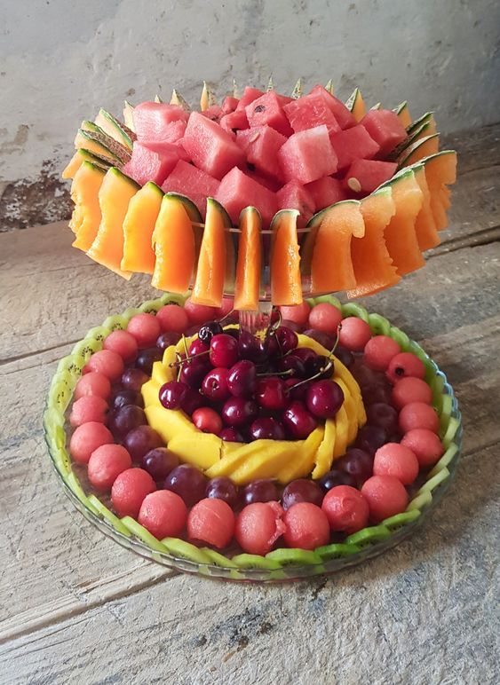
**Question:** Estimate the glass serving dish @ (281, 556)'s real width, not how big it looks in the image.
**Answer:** around 0.304 meters

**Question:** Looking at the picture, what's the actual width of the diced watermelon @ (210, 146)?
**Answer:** around 0.032 meters

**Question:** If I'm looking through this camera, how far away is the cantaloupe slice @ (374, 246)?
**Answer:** around 0.732 meters

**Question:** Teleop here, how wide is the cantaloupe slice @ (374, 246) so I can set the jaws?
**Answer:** around 0.026 meters

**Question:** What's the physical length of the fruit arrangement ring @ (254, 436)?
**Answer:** around 0.339 meters

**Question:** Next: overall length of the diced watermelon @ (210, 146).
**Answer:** around 0.046 meters

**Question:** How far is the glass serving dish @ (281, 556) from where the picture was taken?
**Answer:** around 0.745 meters

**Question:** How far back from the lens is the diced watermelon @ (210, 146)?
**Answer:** around 0.738 meters

